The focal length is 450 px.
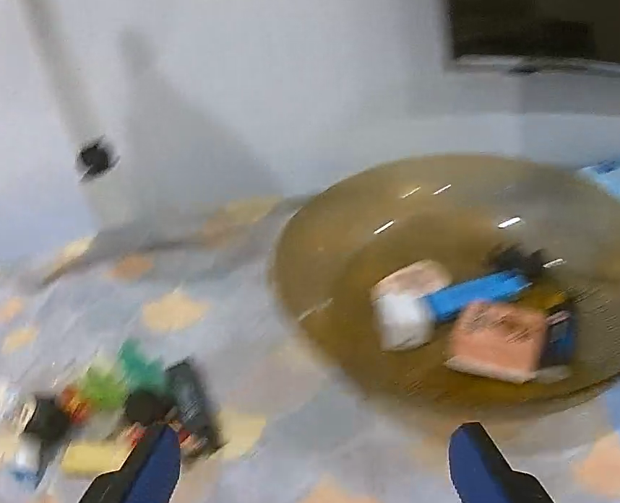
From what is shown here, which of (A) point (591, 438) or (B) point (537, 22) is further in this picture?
(B) point (537, 22)

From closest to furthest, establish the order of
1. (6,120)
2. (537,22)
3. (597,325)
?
(597,325) < (537,22) < (6,120)

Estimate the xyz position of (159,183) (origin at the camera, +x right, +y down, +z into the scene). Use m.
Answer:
(-0.174, -0.082, 0.497)

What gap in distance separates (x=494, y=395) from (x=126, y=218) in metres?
0.377

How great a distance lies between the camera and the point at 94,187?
1.348ft

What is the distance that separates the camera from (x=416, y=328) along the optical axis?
11.59 inches

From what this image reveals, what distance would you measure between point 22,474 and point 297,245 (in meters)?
0.268

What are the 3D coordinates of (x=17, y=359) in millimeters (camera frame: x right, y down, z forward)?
(-293, 99, 368)

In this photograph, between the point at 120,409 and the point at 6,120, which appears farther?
the point at 6,120

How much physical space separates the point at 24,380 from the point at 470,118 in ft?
1.698

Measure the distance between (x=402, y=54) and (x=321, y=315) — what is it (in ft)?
0.926

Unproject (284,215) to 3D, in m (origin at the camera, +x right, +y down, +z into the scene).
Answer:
(-0.026, -0.037, 0.454)

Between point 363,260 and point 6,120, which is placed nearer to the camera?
point 363,260

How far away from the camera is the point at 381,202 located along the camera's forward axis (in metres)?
0.371

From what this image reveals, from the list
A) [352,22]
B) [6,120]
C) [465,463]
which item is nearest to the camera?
[465,463]

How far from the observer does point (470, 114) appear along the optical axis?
442 millimetres

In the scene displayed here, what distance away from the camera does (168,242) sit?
437 mm

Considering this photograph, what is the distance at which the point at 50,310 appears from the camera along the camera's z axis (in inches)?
16.18

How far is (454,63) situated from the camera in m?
0.320

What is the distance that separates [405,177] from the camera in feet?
1.229

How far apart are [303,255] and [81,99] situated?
0.334 meters

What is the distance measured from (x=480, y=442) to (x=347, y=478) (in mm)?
159

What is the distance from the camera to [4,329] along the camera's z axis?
419 mm
